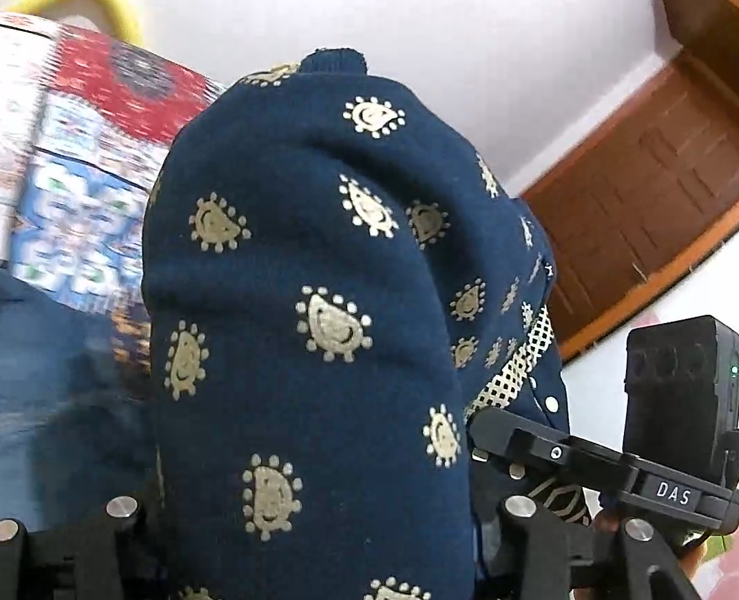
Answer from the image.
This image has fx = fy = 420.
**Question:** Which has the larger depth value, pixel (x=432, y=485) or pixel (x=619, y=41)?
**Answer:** pixel (x=619, y=41)

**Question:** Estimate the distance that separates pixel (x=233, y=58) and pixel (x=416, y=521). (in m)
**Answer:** roughly 1.310 m

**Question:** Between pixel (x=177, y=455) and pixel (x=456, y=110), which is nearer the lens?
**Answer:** pixel (x=177, y=455)

